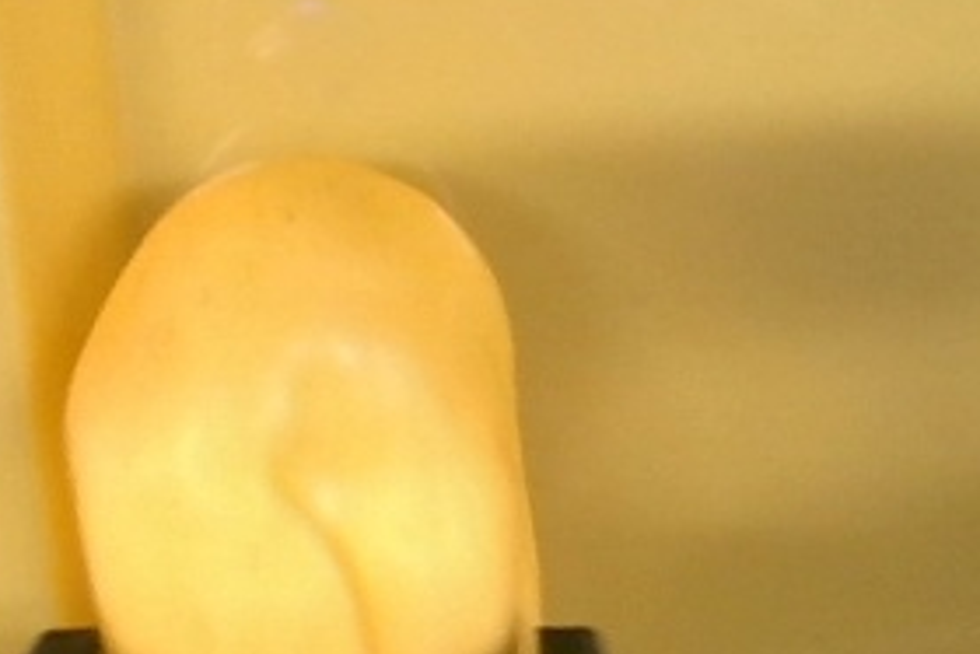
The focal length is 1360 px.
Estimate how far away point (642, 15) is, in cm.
18.9
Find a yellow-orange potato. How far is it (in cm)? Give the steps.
Pixel: (299, 459)
Endpoints: (80, 561), (529, 511)
Size in pixels = √((529 − 80)² + (561 − 511)²) = 452 px
Physical size ≈ 5.3 cm
Distance from the camera = focal length × physical size / size in pixels = 1360 × 5.3 / 452 = 15.9 cm
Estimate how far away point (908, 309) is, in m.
0.20
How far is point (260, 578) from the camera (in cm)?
14.8
